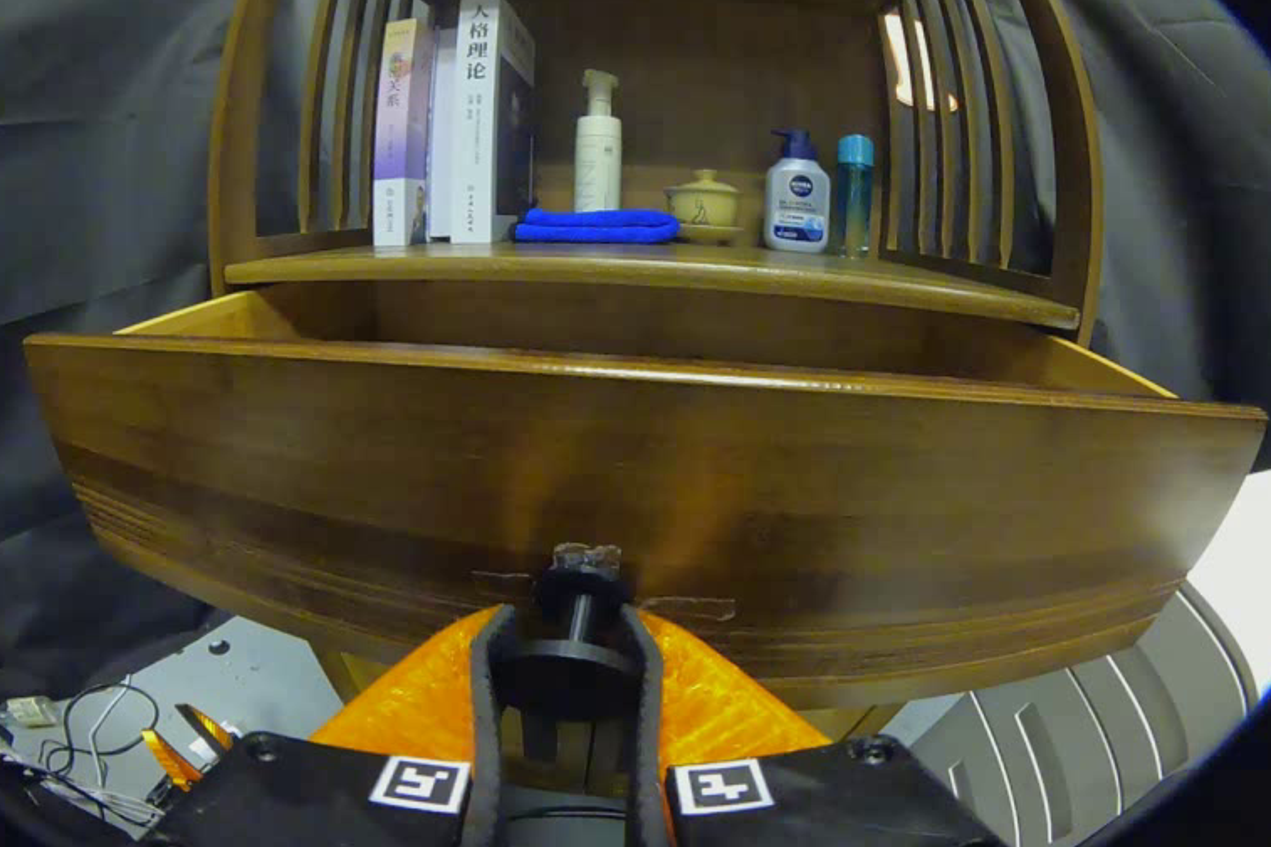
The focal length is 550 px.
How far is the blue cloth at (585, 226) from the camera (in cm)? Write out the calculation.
True span: about 13.6 cm
Opposite edges: (516, 226), (679, 226)
Span in the image = 679 - 516 = 163 px
Distance = focal length * true span / span in the image = 550 * 13.6 / 163 = 45.9 cm
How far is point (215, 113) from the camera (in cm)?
25.8
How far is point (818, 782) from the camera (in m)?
0.06
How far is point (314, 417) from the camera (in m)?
0.14
